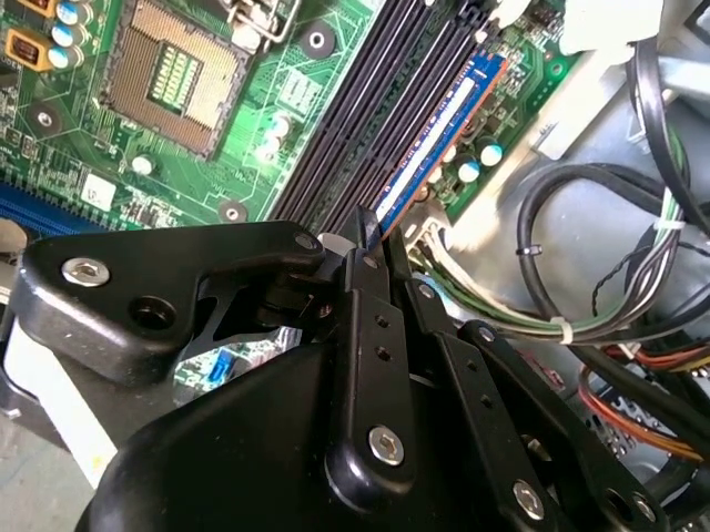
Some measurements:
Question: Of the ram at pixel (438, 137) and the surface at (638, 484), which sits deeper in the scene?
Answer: ram at pixel (438, 137)

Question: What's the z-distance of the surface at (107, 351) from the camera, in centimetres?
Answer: 6.6

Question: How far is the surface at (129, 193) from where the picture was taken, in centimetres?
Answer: 17.9

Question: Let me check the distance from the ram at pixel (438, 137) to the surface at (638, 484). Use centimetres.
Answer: 10.7

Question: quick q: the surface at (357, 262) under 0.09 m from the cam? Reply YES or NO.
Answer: NO.

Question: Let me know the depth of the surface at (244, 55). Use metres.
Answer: 0.150

